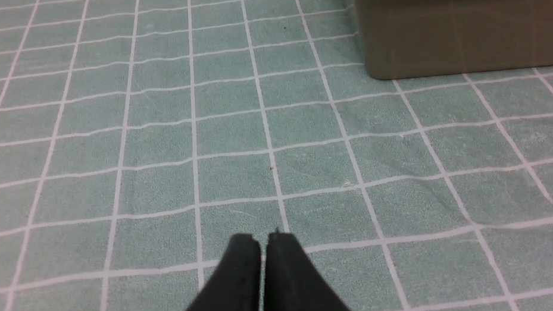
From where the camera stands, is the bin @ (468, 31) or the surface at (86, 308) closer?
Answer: surface at (86, 308)
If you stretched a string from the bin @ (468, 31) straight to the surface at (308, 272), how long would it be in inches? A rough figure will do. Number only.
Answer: 12
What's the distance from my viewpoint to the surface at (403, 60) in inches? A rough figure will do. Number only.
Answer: 14
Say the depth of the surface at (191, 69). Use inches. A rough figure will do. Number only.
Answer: 16
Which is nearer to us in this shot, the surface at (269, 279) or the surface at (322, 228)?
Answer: surface at (269, 279)
